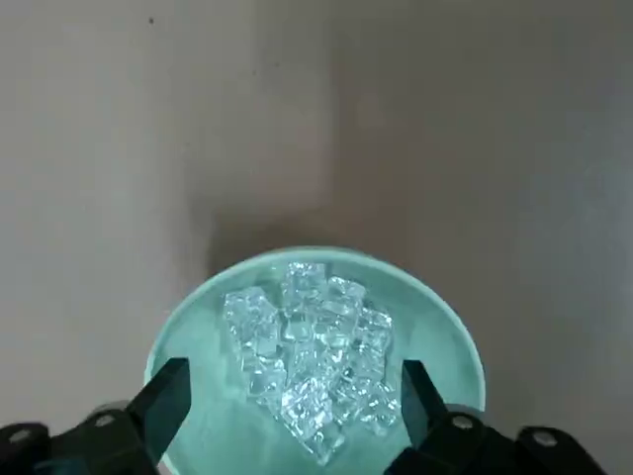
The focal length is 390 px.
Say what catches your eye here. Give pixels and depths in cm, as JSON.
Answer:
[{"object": "pale green bowl", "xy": [189, 328], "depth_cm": 16.4}]

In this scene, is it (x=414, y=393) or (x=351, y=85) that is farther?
(x=351, y=85)

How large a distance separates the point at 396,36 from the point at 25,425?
185mm

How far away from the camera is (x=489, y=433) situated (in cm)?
9.5

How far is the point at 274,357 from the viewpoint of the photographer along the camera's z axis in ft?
0.608

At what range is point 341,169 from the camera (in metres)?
0.178

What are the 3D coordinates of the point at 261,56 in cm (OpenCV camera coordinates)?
(-2.4, -8.1, 16.5)

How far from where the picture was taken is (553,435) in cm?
9.0

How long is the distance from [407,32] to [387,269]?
10.5 cm

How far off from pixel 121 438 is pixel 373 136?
0.145m

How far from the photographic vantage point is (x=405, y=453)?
0.079 metres

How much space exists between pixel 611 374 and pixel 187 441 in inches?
8.66

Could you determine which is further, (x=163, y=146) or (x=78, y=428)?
(x=163, y=146)

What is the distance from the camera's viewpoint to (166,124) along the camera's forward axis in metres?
0.172

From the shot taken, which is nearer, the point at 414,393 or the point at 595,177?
the point at 414,393

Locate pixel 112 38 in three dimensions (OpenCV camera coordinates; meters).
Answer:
(-0.088, -0.088, 0.163)

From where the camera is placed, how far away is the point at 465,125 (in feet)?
0.567

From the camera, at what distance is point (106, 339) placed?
0.199m
